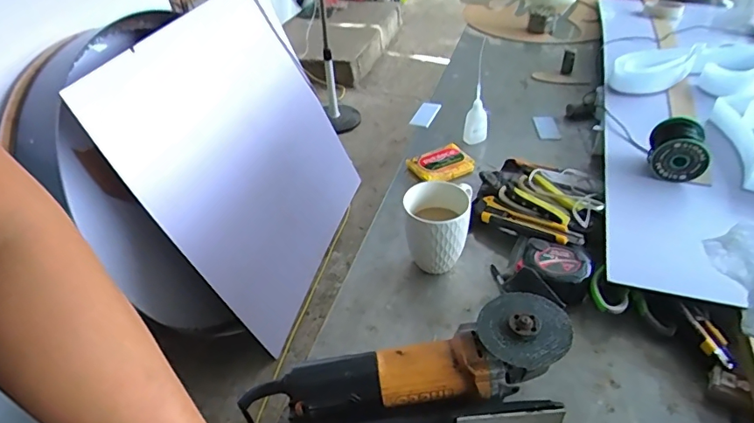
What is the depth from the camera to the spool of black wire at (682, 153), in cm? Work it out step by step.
Edges: (679, 116), (679, 182)
Real span across the line of sight ≈ 9.6 cm
Span in pixels = 182 - 116 = 66 px
Focal length ≈ 490 px
Distance from the camera = focal length * real span / span in pixels = 490 * 9.6 / 66 = 71.3 cm
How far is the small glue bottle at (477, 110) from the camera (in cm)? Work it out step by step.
Edges: (486, 38), (474, 145)
Real span across the line of sight ≈ 19.1 cm
Span in pixels = sqrt((486 - 474)^2 + (145 - 38)^2) = 108 px
Distance from the camera = focal length * real span / span in pixels = 490 * 19.1 / 108 = 86.7 cm
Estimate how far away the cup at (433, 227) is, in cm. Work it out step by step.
Edges: (437, 180), (437, 274)
Real span across the line of sight ≈ 12.4 cm
Span in pixels = 274 - 180 = 94 px
Distance from the camera = focal length * real span / span in pixels = 490 * 12.4 / 94 = 64.6 cm
